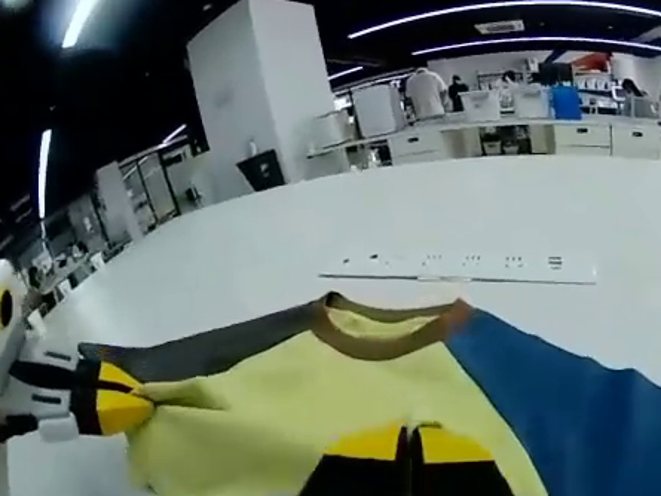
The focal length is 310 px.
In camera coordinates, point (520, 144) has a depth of 3.775 meters.
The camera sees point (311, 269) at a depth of 0.397 meters.
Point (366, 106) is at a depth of 2.182 meters.
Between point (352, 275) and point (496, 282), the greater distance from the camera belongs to point (352, 275).
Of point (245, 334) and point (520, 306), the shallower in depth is point (520, 306).
